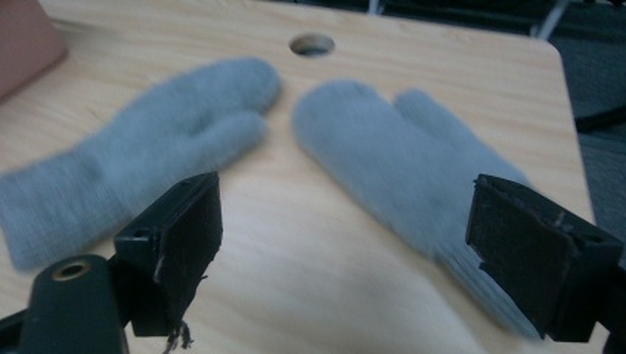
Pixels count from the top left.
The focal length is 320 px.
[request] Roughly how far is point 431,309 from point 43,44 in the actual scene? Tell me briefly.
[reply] The distance of point 431,309 from point 43,44 is about 42.1 cm.
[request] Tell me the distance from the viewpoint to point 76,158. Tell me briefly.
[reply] In this image, the depth of point 76,158 is roughly 21.5 cm.
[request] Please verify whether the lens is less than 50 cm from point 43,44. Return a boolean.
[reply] true
